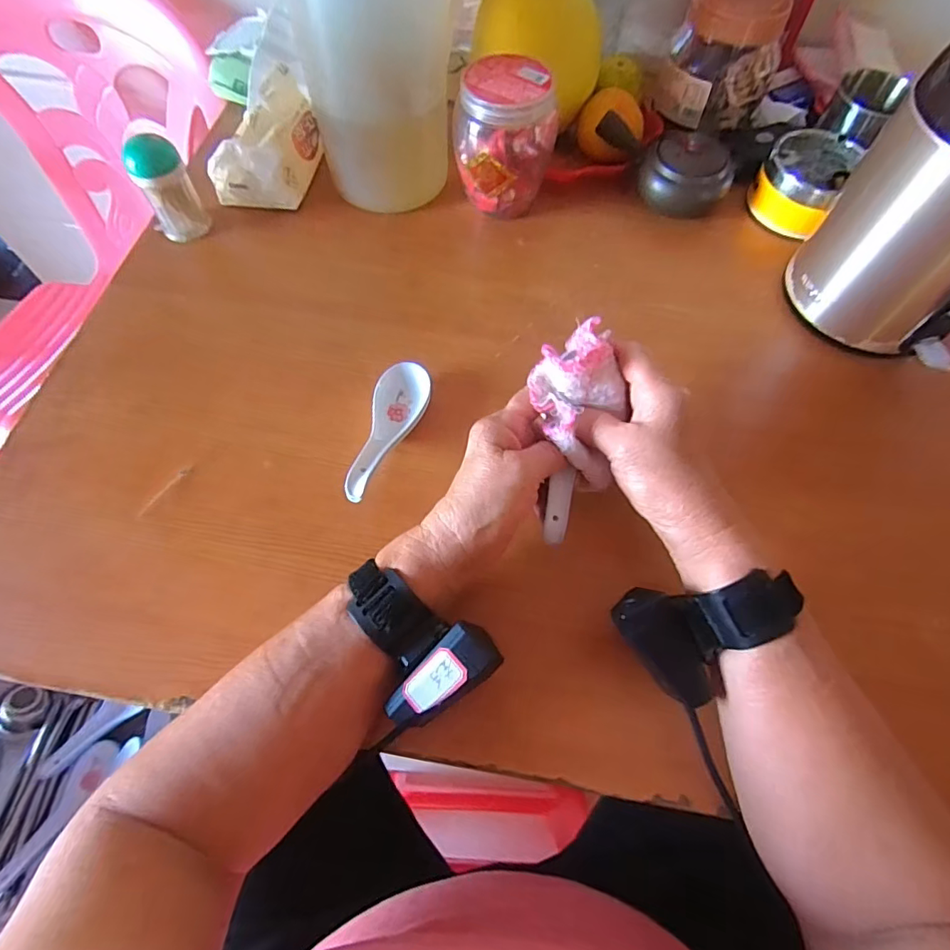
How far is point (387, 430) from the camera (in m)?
0.388
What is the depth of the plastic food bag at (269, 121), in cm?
50.4
